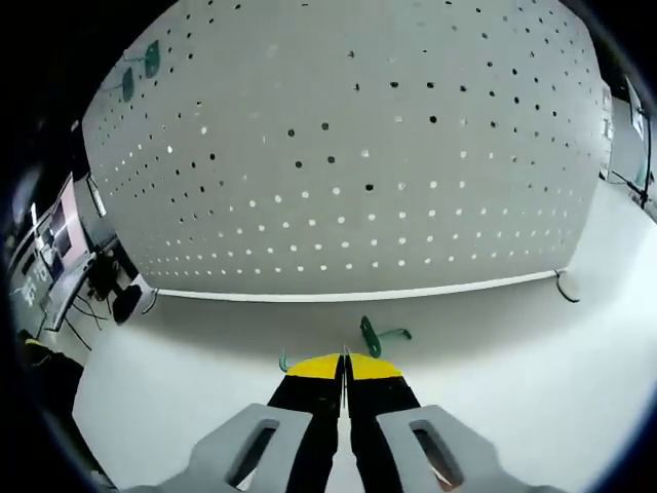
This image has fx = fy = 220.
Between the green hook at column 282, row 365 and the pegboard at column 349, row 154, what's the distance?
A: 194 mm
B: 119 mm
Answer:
A
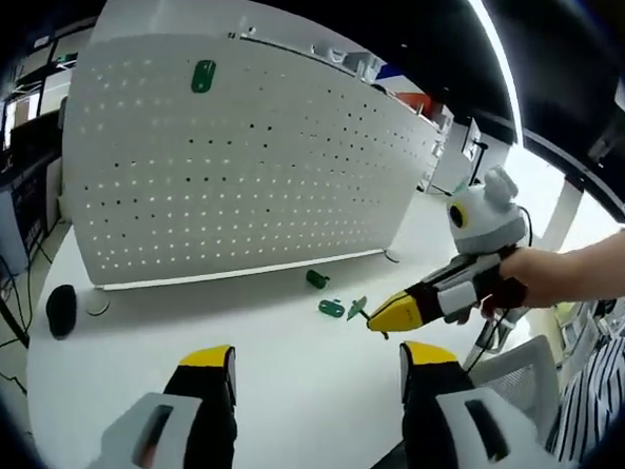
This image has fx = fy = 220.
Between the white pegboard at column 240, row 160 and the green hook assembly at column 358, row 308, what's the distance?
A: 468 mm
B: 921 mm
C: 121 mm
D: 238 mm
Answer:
D
